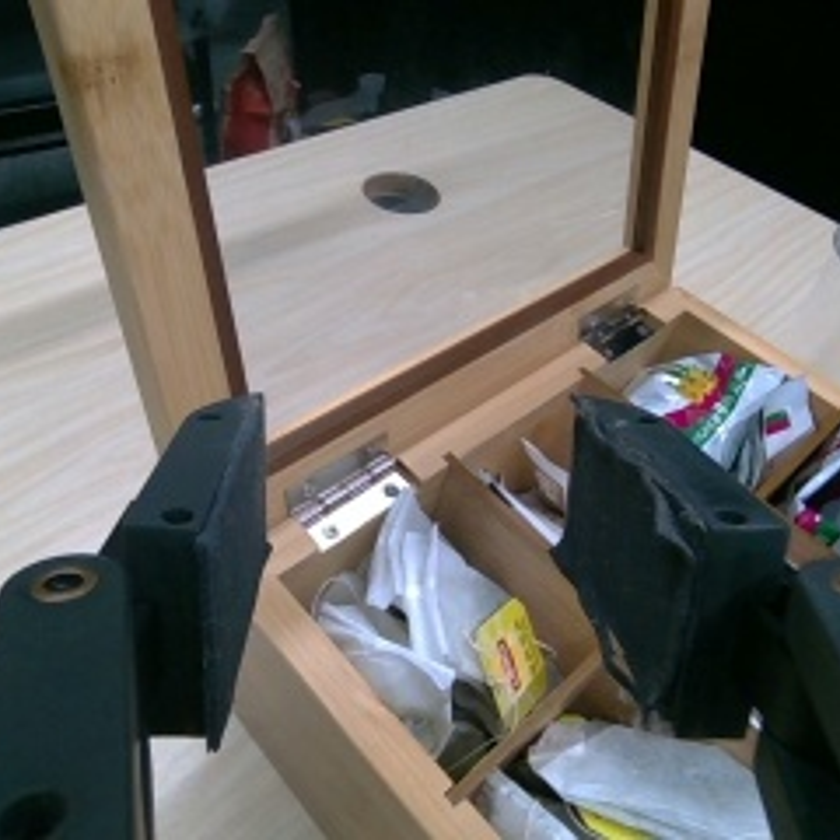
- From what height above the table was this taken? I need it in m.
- approximately 0.248m
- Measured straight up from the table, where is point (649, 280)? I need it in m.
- approximately 0.079m
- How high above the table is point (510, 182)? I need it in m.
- approximately 0.133m
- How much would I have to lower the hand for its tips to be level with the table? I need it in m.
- approximately 0.162m
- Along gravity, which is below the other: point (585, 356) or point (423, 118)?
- point (585, 356)
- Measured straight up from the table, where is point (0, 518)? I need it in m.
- approximately 0.000m
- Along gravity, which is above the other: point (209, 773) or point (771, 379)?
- point (771, 379)
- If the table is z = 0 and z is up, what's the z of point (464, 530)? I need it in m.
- approximately 0.058m
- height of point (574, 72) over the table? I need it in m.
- approximately 0.157m
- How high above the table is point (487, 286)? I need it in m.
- approximately 0.104m
